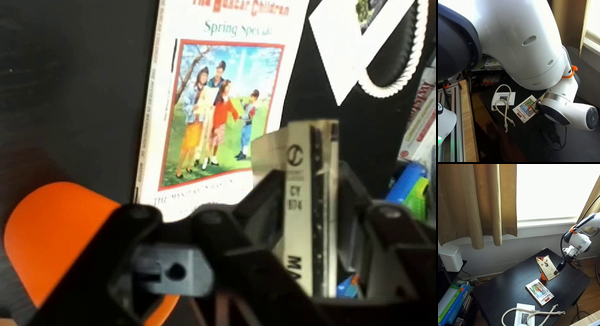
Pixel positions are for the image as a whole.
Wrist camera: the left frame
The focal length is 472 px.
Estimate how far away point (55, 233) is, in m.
0.241
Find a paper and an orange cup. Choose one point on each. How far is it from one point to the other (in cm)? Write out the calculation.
Paper: pixel (336, 39), depth ≈ 45.2 cm
Orange cup: pixel (59, 233), depth ≈ 23.9 cm
Difference across the image ≈ 24.4 cm
Depth difference = 45.2 - 23.9 = 21.3 cm
Straight-line distance = √(difference across the image² + depth difference²) = √(24.4² + 21.3²) = 32.4 cm
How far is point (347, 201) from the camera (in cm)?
13.9
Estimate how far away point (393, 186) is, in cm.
91.0
